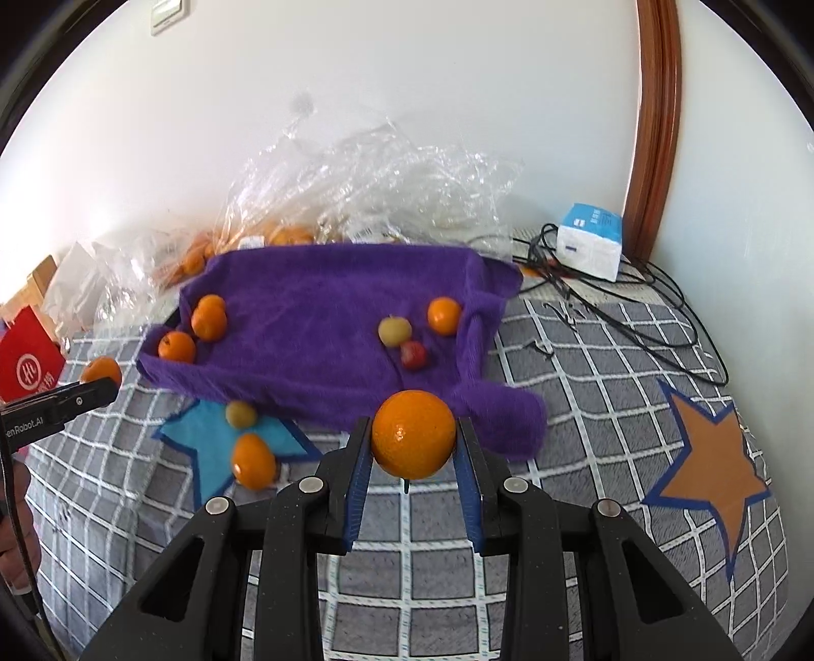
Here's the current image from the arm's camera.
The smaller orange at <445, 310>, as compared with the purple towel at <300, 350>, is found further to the right in the image.
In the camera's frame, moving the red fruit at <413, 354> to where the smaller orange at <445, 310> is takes 2.7 centimetres to the right, 3.6 centimetres up and 2.3 centimetres forward.
